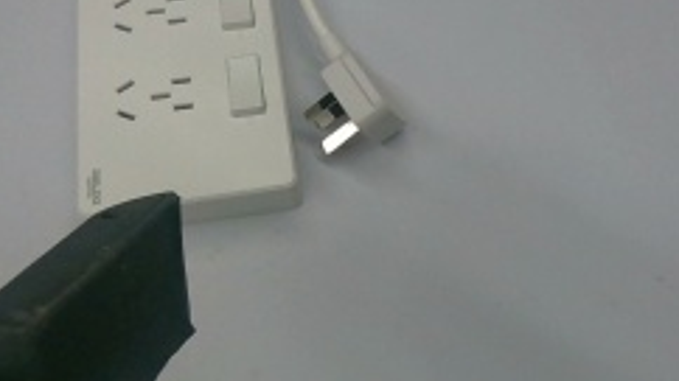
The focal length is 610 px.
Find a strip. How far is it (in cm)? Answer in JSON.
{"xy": [178, 26], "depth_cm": 26.9}
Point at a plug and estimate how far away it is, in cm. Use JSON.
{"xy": [352, 121], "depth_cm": 26.8}
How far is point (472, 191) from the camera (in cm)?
27.5
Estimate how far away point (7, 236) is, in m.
0.254
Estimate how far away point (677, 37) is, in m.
0.312
